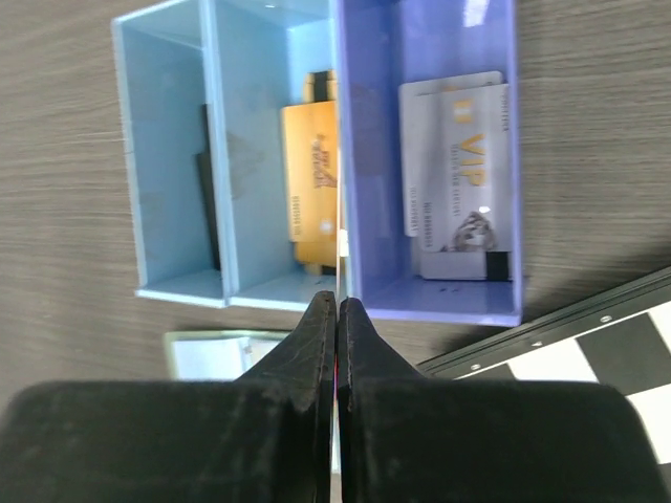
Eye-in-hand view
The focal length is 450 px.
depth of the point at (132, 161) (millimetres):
279
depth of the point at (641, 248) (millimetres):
220
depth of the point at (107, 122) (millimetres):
386
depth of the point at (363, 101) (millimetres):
220
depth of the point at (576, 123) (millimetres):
225
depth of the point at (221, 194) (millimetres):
246
